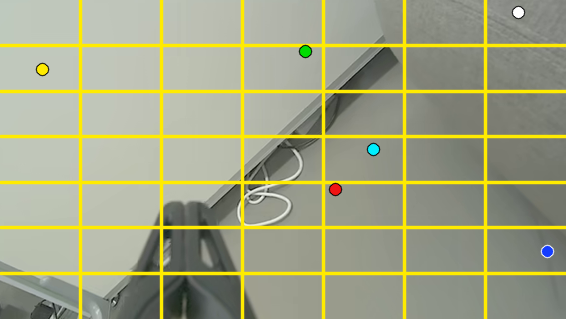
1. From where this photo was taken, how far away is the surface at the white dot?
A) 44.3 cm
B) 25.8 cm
B) 25.8 cm
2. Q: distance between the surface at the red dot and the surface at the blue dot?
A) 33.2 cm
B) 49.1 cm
A) 33.2 cm
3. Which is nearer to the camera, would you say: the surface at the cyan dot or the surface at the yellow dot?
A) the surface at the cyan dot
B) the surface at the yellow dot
B) the surface at the yellow dot
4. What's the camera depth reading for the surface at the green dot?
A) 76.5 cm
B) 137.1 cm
A) 76.5 cm
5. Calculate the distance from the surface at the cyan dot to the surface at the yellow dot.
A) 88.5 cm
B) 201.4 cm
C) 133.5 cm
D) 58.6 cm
D) 58.6 cm
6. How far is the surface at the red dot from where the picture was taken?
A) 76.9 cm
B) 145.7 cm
A) 76.9 cm
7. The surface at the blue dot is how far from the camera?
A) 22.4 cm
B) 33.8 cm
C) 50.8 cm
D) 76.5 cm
C) 50.8 cm
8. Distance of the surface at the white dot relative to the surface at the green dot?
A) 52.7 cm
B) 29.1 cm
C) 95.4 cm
A) 52.7 cm
